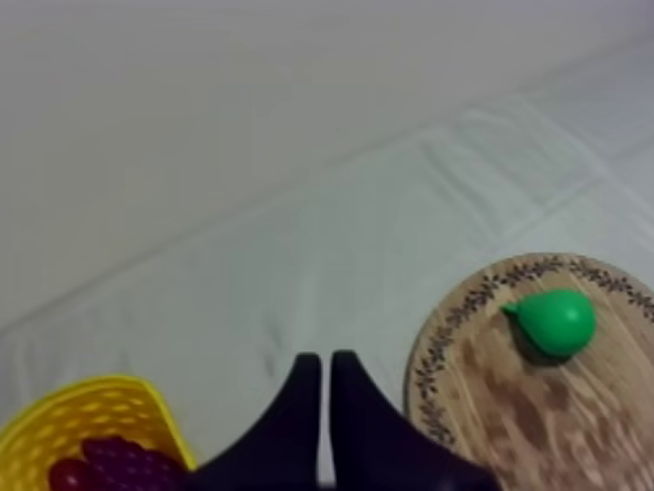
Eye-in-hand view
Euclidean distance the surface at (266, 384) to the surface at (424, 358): 0.158 m.
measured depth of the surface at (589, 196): 0.574 m.
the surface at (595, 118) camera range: 0.661 m.
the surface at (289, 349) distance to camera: 0.512 m.
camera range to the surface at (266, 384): 0.489 m.
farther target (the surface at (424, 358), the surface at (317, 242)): The surface at (317, 242).
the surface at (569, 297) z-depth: 0.453 m.
